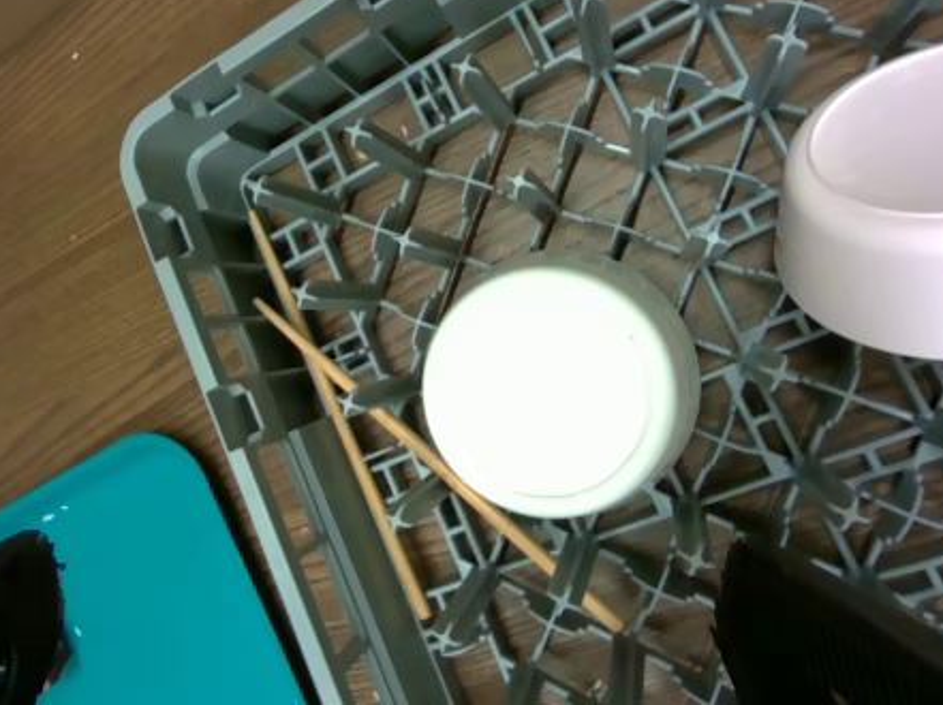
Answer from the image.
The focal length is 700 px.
In which direction and by how much should the end effector translate sideways to align with the white bowl @ 929,210? Answer in a sentence. Answer: Measured left/right from the fingertips, the white bowl @ 929,210 sits 0.163 meters to the right.
Work out how far left or right the grey dish rack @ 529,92 is from the claw. Answer in a sentence. Answer: The left/right displacement of the grey dish rack relative to the tool tip is 0.071 meters to the right.
What's the along-axis gap between the gripper tips and the white bowl @ 929,210? Answer in a sentence. Answer: In the pointing direction, the distance still to close between the jaws and the white bowl @ 929,210 is 0.132 meters.
What forward advance puts the fingertips level with the grey dish rack? Answer in a sentence. Answer: Along the gripper's pointing direction, the grey dish rack lies ahead of the fingertips by 0.303 meters.
Up-down offset from the TCP line to the grey dish rack, per the wrist camera? Answer in a sentence. Answer: Relative to where the jaws point in the wrist view, the grey dish rack is 0.028 meters up.
